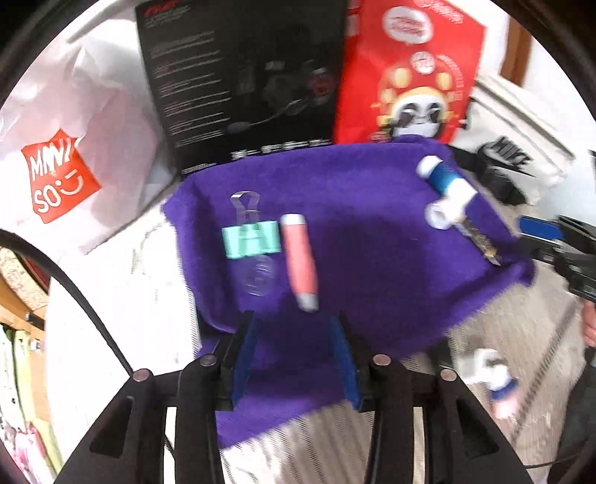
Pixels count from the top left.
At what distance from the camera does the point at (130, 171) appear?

about 17.7 cm

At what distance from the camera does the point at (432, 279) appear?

about 18.2 cm

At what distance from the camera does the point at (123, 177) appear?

about 17.0 cm

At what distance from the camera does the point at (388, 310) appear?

about 16.8 cm

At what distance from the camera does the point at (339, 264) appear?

about 18.9 cm

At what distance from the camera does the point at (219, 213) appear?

about 20.8 cm

